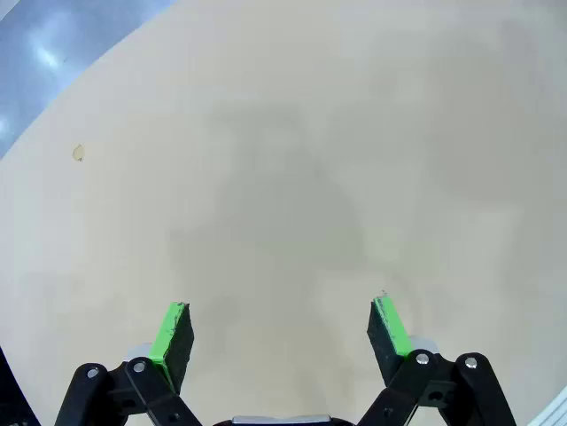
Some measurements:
The camera sees the spot at pixel (289, 121) at a depth of 268 millimeters.
Seen from the camera, the spot at pixel (345, 135) lies at a depth of 261 millimeters.
From the lens, the spot at pixel (521, 385) is about 216 millimeters away.
The vector from the spot at pixel (474, 254) to the spot at pixel (227, 406) has a length of 249 millimeters.
The spot at pixel (330, 126) lies at roughly 263 millimeters from the camera.
Looking through the camera, the spot at pixel (469, 184) is about 246 millimeters away.
From where the picture was taken, the spot at pixel (474, 254) is about 238 millimeters away.
Looking through the camera, the spot at pixel (227, 406) is about 243 millimeters away.
